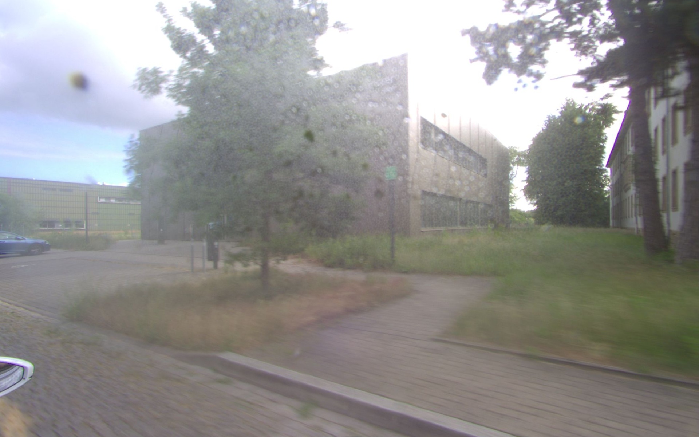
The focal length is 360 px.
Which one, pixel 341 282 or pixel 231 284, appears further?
pixel 341 282

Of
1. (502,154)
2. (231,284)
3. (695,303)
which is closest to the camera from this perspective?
(695,303)

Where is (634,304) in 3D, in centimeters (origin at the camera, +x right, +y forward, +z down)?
(404, 507, 108)

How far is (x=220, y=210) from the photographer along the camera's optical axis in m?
6.57

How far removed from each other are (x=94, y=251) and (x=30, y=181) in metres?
67.2

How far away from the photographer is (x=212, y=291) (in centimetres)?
739

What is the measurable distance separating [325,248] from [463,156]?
17.9 m

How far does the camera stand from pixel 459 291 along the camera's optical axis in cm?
765

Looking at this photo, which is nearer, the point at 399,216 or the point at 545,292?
the point at 545,292

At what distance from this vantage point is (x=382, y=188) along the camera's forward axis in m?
19.7

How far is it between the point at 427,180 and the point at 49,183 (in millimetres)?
81497

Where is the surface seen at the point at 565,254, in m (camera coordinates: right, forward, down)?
(7.79, 12.90, 1.01)

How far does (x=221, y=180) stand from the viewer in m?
7.06

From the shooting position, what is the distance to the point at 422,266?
10.8 m

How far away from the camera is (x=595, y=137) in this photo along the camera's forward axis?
41.8 m

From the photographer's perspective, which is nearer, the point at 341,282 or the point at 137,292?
the point at 137,292

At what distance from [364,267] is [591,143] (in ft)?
145

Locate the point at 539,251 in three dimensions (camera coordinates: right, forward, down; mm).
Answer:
(6872, 12971, 926)

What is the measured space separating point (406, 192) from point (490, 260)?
813 cm

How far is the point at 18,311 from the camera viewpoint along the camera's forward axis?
696cm

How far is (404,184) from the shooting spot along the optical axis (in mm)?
18991

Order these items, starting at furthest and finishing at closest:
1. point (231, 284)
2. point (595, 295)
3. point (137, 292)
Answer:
point (231, 284), point (137, 292), point (595, 295)

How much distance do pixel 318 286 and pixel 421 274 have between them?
415 cm
